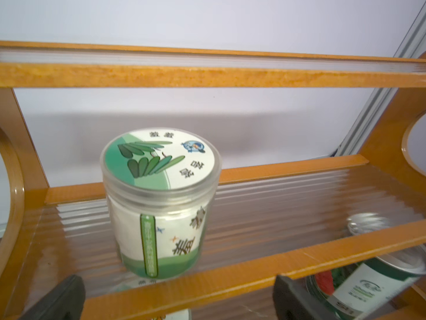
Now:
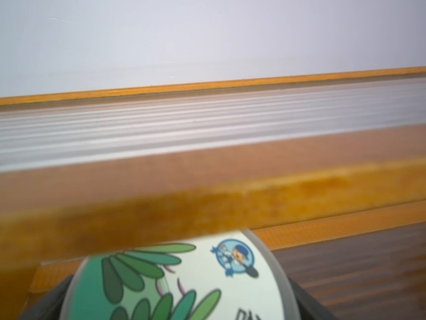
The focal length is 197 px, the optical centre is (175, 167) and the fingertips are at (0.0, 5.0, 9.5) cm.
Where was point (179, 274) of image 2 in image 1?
[163, 150]
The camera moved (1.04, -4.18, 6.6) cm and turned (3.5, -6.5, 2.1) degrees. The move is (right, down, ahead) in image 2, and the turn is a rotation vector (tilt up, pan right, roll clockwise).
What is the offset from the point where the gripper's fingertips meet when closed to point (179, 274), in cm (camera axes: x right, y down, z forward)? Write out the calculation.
Same point in image 1: (163, 150)
Lens distortion: small, but non-square pixels can throw off triangulation
Depth ≈ 7.3 cm
Right of the camera ≈ 0.2 cm
Down from the camera ≈ 3.7 cm
From the fingertips = (right, down, depth) − fingertips = (0.2, 3.7, 7.3) − (0.0, 5.0, 9.5) = (0.2, -1.3, -2.2) cm
Would the fingertips close on that exact spot? no
